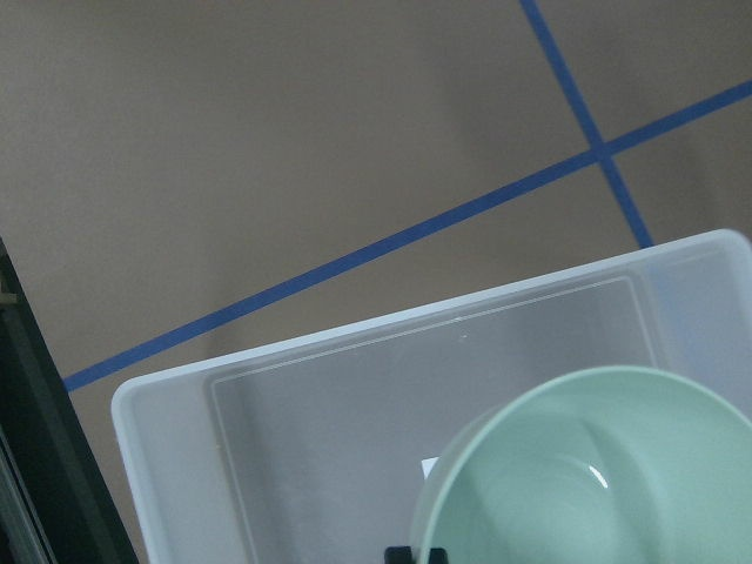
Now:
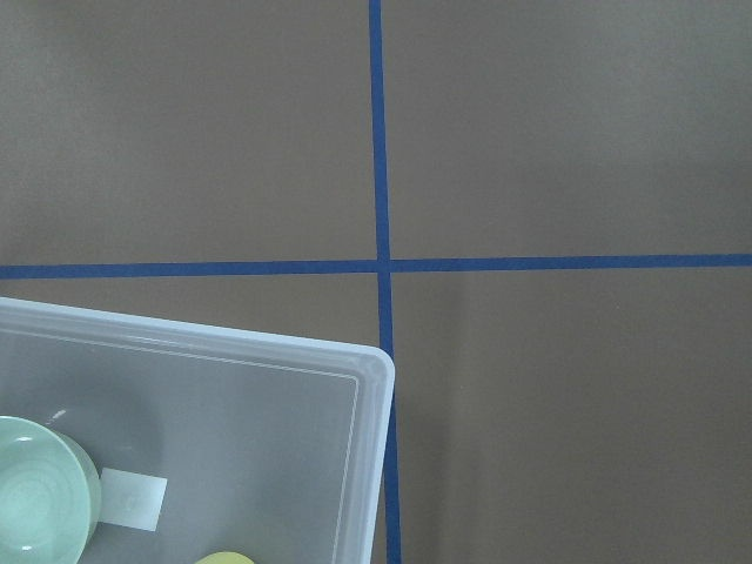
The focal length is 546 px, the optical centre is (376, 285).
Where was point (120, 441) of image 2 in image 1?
[422, 432]
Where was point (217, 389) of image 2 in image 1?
[493, 344]
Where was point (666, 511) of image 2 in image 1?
out of view
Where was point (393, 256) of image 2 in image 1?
[605, 139]
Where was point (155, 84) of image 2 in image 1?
[277, 57]
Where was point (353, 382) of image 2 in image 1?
[624, 281]
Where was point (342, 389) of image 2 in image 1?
[617, 291]
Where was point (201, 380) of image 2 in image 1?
[473, 342]
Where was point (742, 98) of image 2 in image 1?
out of view
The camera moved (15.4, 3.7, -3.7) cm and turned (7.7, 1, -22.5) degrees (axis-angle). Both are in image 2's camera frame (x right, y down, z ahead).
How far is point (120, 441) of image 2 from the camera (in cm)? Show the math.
Same point in image 1: (422, 432)
Lens distortion: small
Without the rotation = (422, 432) rotated by (-7.7, -1, 22.5) degrees = (337, 517)
Disparity in x = 337 - 120 = 217 px
Pixels from centre = 337 - 376 = -39 px
Depth = (focal length * move right - pixels from centre * move ahead) / disparity = (546 * 15.4 - (-39) * (-3.7)) / 217 = (8408.4 - 144.3) / 217 = 8264.1 / 217 = 38.1 cm
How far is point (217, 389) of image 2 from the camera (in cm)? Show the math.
Same point in image 1: (493, 344)
Lens distortion: small
Without the rotation = (493, 344) rotated by (-7.7, -1, 22.5) degrees = (440, 458)
Disparity in x = 440 - 217 = 223 px
Pixels from centre = 440 - 376 = 64 px
Depth = (focal length * move right - pixels from centre * move ahead) / disparity = (546 * 15.4 - 64 * (-3.7)) / 223 = (8408.4 - (-236.8)) / 223 = 8645.2 / 223 = 38.8 cm
